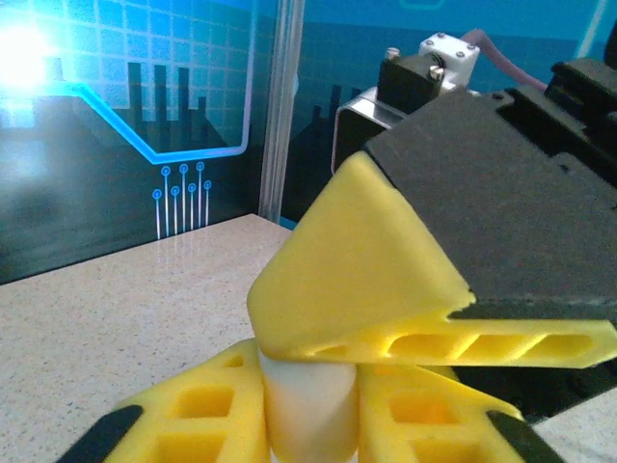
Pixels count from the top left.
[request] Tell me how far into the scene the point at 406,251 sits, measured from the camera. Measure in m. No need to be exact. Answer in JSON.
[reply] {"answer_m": 0.06}
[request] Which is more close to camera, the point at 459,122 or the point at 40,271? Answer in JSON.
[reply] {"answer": "point at 459,122"}
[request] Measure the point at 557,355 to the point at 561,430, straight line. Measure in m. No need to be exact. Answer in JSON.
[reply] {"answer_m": 0.45}
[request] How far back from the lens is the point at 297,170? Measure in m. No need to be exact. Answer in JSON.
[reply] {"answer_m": 0.83}
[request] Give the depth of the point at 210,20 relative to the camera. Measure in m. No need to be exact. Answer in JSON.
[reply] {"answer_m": 0.63}
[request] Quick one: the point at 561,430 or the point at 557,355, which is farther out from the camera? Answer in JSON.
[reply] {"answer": "point at 561,430"}
